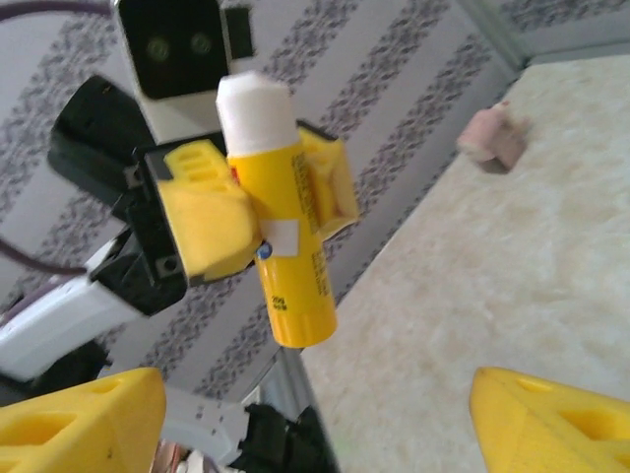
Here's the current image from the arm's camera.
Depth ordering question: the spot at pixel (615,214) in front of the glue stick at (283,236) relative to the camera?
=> No
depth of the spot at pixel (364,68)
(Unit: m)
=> It's roughly 0.715 metres from the lens.
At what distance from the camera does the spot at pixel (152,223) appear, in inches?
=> That's 7.2 inches.
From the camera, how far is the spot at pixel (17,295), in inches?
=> Looks like 27.6 inches.
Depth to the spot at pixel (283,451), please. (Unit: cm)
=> It's 51.8 centimetres away.
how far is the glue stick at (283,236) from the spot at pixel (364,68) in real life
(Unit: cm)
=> Just about 67.7 centimetres.
